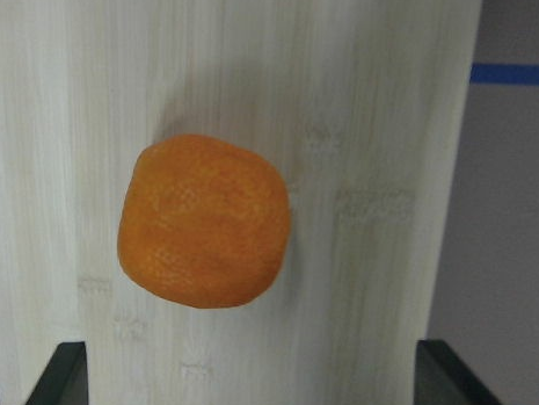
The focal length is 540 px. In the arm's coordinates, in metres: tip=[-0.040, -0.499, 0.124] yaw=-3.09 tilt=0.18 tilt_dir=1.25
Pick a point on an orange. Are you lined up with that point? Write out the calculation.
Orange: pixel (205, 215)
Where the gripper would land: (246, 272)
Gap right in the picture ≈ -0.015 m
Gap up in the picture ≈ 0.023 m
Picture right, in the arm's axes = (cos(yaw), sin(yaw)) = (cos(-3.09), sin(-3.09)) = (-0.999, -0.052)
Picture up, in the arm's axes = (-sin(yaw), cos(yaw)) = (0.052, -0.999)
Move = gap right × picture right + gap up × picture up = -0.015 × (-0.999, -0.052) + 0.023 × (0.052, -0.999) = (0.016, -0.022) m
Goal = tip + move = (-0.040, -0.499) + (0.016, -0.022) = (-0.024, -0.521) m
Length of the move = √(0.016² + (-0.022)²) = 0.027 m
Lined up (within 0.02 m)? 0.027 ≥ 0.02, so no
